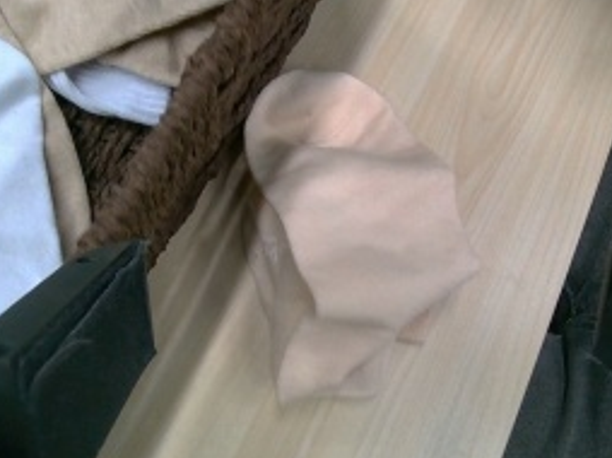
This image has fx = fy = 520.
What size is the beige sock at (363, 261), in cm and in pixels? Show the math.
True size ≈ 13.1 cm
Opposite edges: (325, 74), (385, 367)
Size in pixels = sqrt((385 - 325)^2 + (367 - 74)^2) = 299 px
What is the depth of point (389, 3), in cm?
26.9
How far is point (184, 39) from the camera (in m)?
0.211
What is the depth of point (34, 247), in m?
0.183
